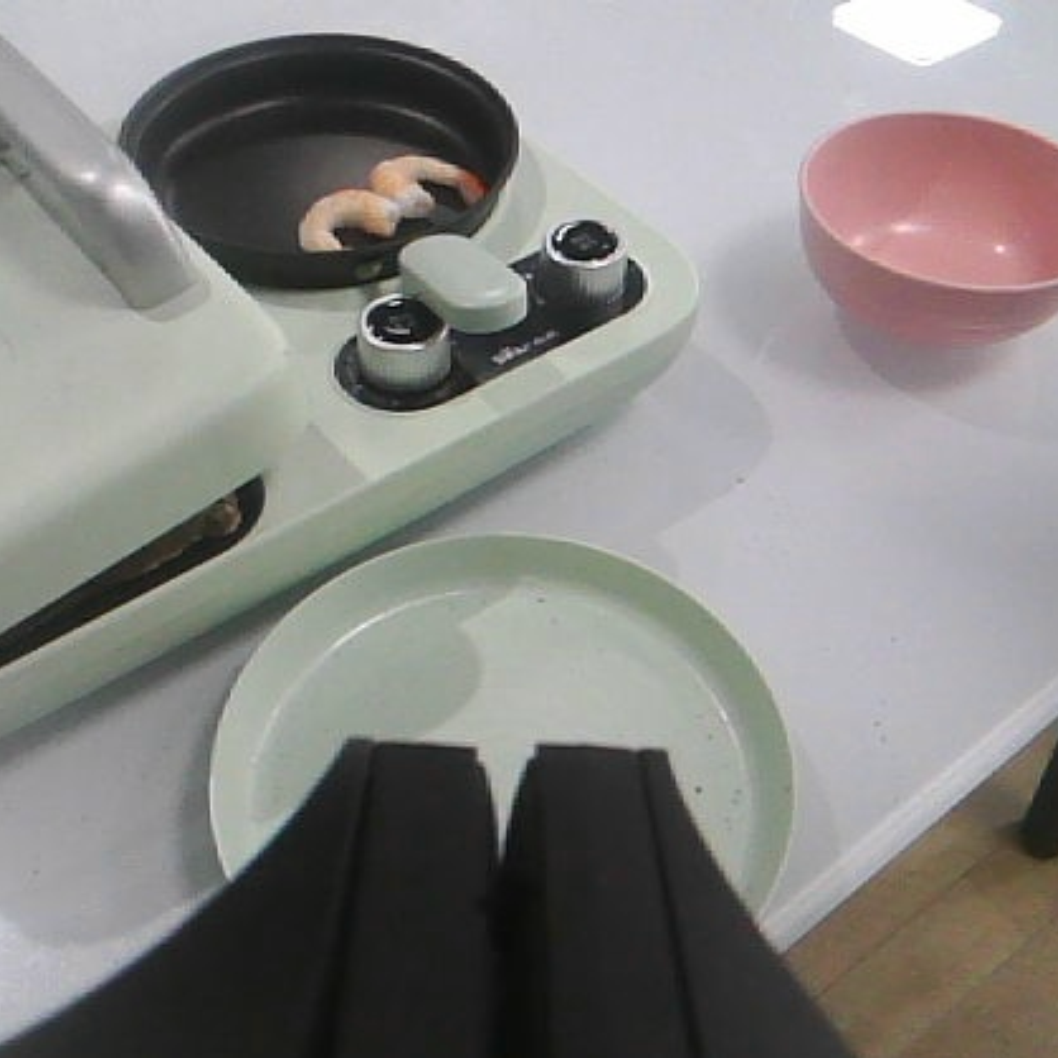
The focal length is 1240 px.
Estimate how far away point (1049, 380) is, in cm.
54.8
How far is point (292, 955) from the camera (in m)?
0.080
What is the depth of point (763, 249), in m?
0.605
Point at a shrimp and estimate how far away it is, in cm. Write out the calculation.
Location: (350, 208)
Opposite edges: (299, 230), (396, 205)
Span in pixels = √((396 − 299)² + (230 − 205)²) = 100 px
Actual span ≈ 4.2 cm
Distance = focal length × actual span / span in pixels = 1240 × 4.2 / 100 = 52.1 cm
